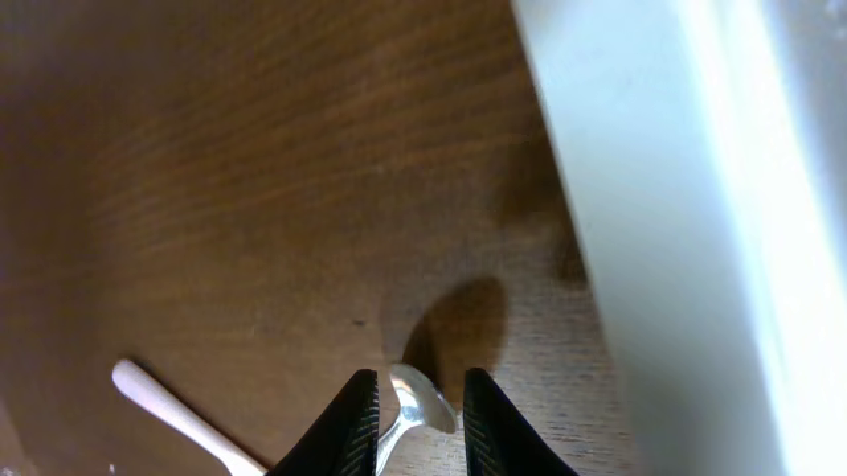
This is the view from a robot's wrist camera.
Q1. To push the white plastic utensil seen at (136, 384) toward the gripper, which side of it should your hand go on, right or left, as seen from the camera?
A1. Left

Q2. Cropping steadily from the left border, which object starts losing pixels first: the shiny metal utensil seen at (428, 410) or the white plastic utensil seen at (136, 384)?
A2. The white plastic utensil

